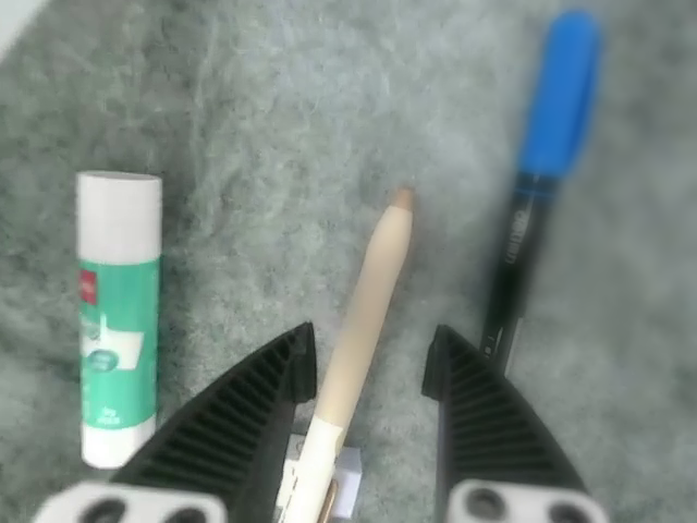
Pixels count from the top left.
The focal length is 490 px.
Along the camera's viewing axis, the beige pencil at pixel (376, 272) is 14.4 centimeters out.
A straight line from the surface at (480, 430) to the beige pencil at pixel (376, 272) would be 6.1 centimeters long.
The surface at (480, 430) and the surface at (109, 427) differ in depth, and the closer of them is the surface at (480, 430).
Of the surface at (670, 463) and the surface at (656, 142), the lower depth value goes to the surface at (656, 142).
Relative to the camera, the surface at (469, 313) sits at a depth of 15.7 centimeters.
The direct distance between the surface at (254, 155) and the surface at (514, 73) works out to 7.9 centimeters.
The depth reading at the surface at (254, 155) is 14.5 centimeters.
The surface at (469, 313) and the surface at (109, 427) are 11.2 centimeters apart.
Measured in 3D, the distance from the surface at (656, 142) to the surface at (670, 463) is 11.0 centimeters.
